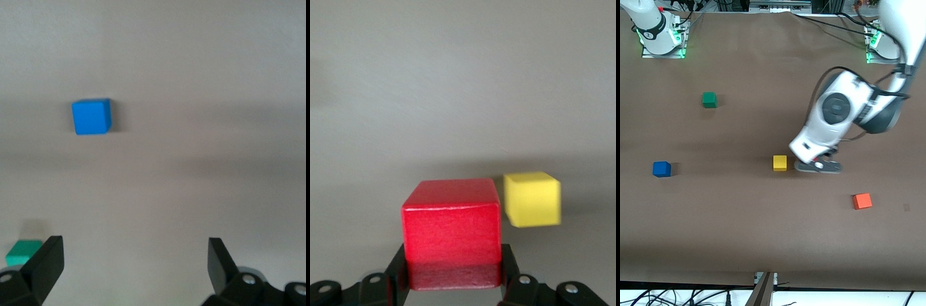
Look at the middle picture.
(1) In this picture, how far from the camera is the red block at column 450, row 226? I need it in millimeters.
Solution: 127 mm
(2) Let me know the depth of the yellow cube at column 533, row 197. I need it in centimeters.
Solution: 24.8 cm
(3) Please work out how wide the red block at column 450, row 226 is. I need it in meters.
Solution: 0.050 m
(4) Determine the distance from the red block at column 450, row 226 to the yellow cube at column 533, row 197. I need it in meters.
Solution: 0.139 m
